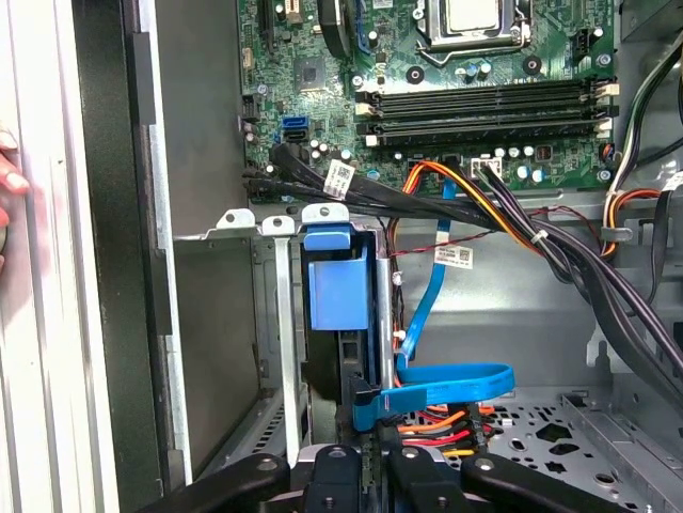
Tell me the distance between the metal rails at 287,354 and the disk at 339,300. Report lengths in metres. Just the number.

0.031

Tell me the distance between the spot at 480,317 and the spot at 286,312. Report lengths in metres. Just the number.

0.193

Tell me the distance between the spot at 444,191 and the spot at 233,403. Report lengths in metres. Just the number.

0.183

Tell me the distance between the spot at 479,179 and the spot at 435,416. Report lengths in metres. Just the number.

0.152

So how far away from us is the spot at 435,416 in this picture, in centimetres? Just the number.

18.0

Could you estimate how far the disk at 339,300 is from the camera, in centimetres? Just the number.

16.0

